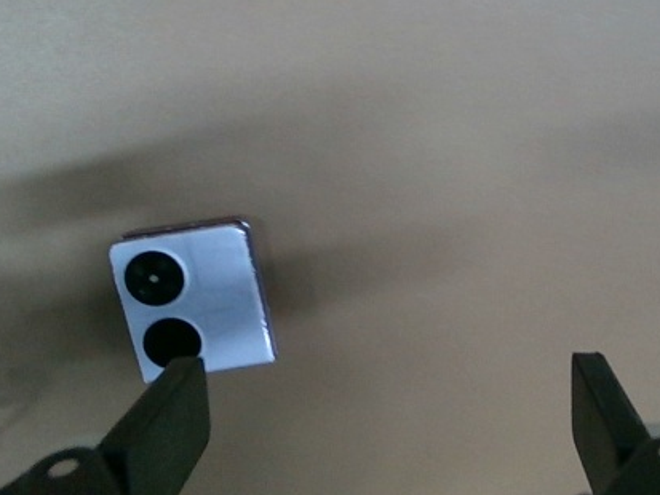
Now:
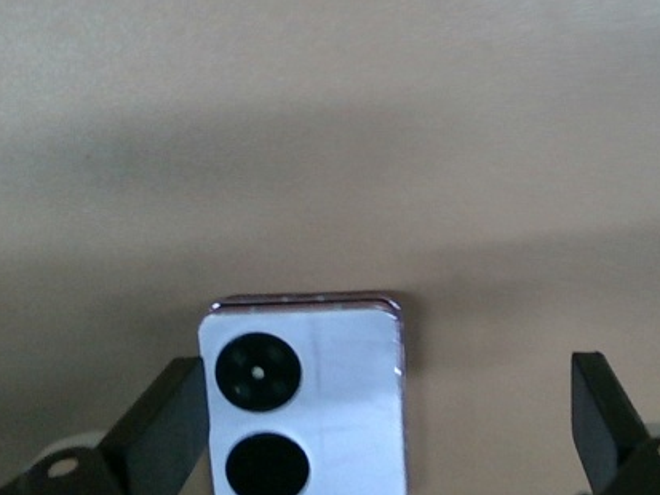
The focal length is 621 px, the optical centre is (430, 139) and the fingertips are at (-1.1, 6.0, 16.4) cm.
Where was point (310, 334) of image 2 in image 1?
[186, 248]
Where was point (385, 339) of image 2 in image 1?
[239, 246]
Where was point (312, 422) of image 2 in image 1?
[197, 308]
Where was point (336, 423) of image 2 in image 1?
[214, 307]
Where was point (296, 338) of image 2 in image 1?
[177, 252]
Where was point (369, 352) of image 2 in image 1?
[230, 255]
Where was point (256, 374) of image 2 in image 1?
[153, 279]
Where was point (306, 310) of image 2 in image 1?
[181, 232]
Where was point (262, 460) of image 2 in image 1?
[167, 338]
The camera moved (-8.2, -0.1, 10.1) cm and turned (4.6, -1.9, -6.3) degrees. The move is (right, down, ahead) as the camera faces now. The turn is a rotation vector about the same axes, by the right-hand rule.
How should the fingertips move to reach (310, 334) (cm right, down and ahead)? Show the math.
Same point in image 1: (186, 248)
Lens distortion: small
Corrected for the turn = (186, 248) rotated by (-4.6, 1.9, 6.3) degrees = (193, 272)
Shift in x = 193 − 310 = -117 px
Pixels from centre = 193 − 430 = -237 px
Depth = (focal length × move right − pixels from centre × move ahead) / shift = (621 × (-8.2) − (-237) × 10.1) / (-117) = (-5092.2 − (-2393.7)) / (-117) = -2698.5 / (-117) = 23.1 cm
Right of the camera = (x − centre x) × depth / focal length = (310 − 430) × 23.1 / 621 = -4.5 cm
Down from the camera = (y − centre y) × depth / focal length = (334 − 139) × 23.1 / 621 = 7.3 cm
Offset = (right, down, depth) − fingertips = (-4.5, 7.3, 23.1) − (-1.1, 6.0, 16.4) = (-3.4, 1.3, 6.7) cm
Would the fingertips close on that exact spot? no
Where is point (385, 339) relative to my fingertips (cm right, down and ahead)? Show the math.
Same point in image 1: (239, 246)
Lens distortion: small
Corrected for the turn = (239, 246) rotated by (-4.6, 1.9, 6.3) degrees = (245, 276)
Shift in x = 245 − 385 = -140 px
Pixels from centre = 245 − 430 = -185 px
Depth = (focal length × move right − pixels from centre × move ahead) / shift = (621 × (-8.2) − (-185) × 10.1) / (-140) = (-5092.2 − (-1868.5)) / (-140) = -3223.7 / (-140) = 23.0 cm
Right of the camera = (x − centre x) × depth / focal length = (385 − 430) × 23.0 / 621 = -1.7 cm
Down from the camera = (y − centre y) × depth / focal length = (339 − 139) × 23.0 / 621 = 7.4 cm
Offset = (right, down, depth) − fingertips = (-1.7, 7.4, 23.0) − (-1.1, 6.0, 16.4) = (-0.6, 1.4, 6.6) cm
Would the fingertips close on that exact spot? no
